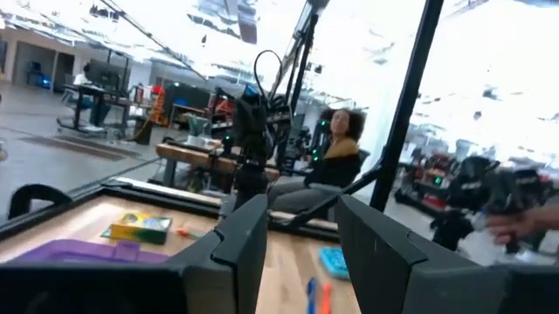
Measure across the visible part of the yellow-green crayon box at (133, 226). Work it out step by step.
True span ≈ 10.1 cm
Edges: (112, 224), (167, 231)
Span in pixels = √((167 − 112)² + (231 − 224)²) = 55 px
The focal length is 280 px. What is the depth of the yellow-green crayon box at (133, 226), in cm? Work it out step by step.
Depth = focal length × true span ÷ span in pixels = 280 × 10.1 ÷ 55 = 51.4 cm
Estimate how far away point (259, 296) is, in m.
0.473
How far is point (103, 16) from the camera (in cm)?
495.7
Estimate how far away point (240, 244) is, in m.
0.065
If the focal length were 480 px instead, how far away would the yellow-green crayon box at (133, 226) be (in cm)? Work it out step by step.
Depth = focal length × true span ÷ span in pixels = 480 × 10.1 ÷ 55 = 88.1 cm
